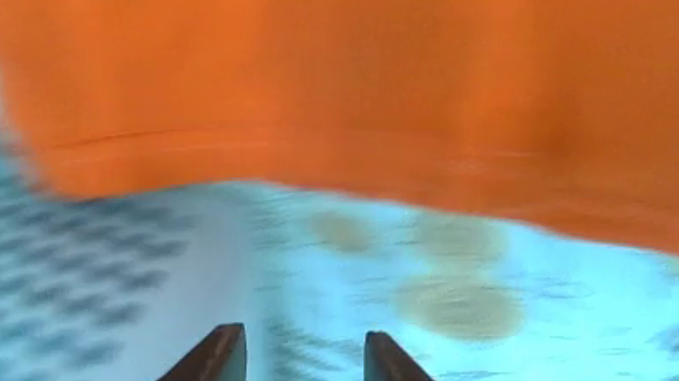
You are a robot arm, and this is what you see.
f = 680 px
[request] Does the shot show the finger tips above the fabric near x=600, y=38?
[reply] No.
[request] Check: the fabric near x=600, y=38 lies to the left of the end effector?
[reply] No.
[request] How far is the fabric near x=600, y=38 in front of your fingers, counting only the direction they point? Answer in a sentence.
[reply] Along the gripper's pointing direction, the fabric near x=600, y=38 lies ahead of the fingertips by 5.3cm.
